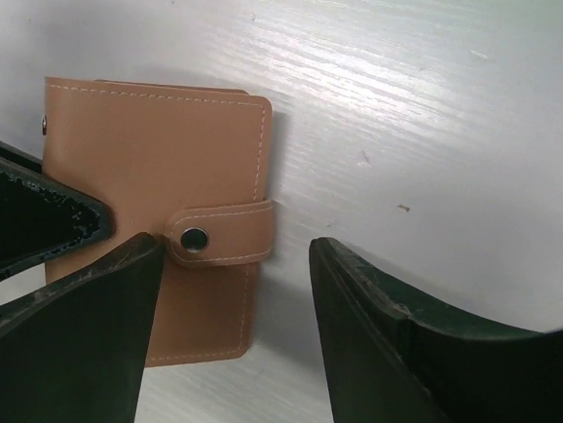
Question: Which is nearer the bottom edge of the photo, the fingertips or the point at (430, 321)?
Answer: The point at (430, 321)

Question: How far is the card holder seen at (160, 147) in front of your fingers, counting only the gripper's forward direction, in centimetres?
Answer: 2.3cm

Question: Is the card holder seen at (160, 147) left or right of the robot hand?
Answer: Left

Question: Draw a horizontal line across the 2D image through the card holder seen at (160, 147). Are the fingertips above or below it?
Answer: Below

